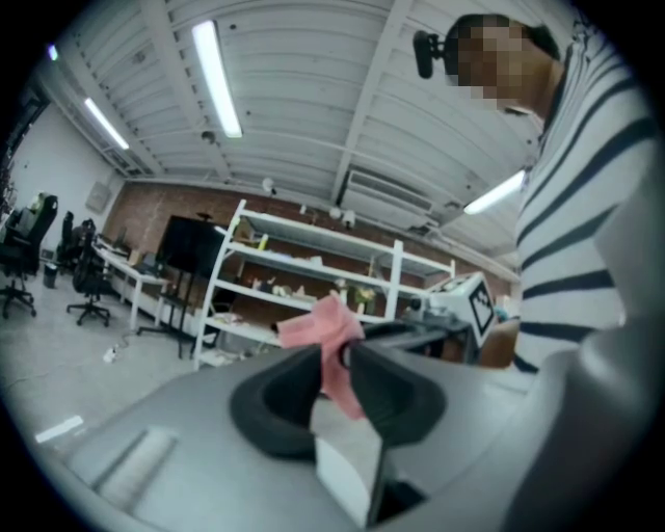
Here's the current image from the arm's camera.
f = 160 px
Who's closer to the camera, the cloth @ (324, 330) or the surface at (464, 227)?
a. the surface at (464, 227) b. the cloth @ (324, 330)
b. the cloth @ (324, 330)
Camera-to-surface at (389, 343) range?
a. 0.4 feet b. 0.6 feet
a. 0.4 feet
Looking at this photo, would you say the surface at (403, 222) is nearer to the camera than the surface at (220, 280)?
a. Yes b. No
b. No
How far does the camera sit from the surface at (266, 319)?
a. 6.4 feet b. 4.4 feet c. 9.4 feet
a. 6.4 feet
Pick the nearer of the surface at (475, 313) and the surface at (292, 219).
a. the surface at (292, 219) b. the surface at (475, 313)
b. the surface at (475, 313)
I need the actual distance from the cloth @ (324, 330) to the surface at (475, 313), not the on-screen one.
0.5 feet
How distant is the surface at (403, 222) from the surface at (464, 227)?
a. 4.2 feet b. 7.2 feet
a. 4.2 feet
